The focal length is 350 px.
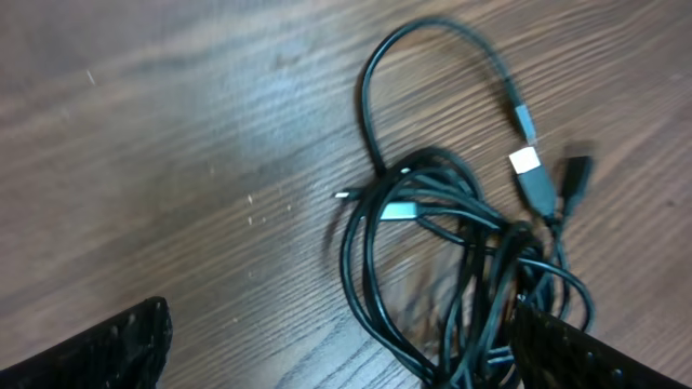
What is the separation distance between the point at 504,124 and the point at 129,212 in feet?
0.672

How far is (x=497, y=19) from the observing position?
0.200 metres

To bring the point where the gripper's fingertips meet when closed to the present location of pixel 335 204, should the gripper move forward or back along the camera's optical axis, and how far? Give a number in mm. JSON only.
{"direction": "forward", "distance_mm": 90}

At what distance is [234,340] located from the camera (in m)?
0.179

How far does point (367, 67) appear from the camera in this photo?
0.183 m

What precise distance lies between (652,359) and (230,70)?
33.5 cm

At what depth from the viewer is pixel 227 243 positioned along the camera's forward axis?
175 millimetres

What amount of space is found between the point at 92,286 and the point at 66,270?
13mm

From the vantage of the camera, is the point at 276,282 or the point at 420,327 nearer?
the point at 276,282

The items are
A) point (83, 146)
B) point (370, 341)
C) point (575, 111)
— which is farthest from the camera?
point (575, 111)

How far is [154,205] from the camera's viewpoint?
0.543 ft

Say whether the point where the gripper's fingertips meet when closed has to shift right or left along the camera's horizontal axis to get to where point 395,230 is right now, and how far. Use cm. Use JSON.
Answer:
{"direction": "right", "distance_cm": 2.8}

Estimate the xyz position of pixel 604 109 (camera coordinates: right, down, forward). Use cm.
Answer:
(16.5, -5.5, 22.2)

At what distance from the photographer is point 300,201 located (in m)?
0.181

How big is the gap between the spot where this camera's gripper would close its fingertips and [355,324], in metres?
0.106

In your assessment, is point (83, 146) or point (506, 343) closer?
point (83, 146)

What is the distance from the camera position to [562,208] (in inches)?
8.10

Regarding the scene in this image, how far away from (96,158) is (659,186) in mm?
336

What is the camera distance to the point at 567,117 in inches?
8.49

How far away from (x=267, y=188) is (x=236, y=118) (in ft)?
0.123

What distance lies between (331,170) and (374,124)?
0.110 ft

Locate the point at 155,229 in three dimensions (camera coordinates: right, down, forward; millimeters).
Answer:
(-91, 16, 166)

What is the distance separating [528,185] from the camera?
202 mm

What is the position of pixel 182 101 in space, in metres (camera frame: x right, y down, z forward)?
(-0.078, -0.044, 0.165)

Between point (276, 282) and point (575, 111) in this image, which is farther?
point (575, 111)

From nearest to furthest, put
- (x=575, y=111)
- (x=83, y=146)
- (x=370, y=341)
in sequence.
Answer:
(x=83, y=146) → (x=370, y=341) → (x=575, y=111)

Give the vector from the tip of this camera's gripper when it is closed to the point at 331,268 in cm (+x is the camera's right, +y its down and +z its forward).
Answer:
(-0.7, 0.5, 9.3)
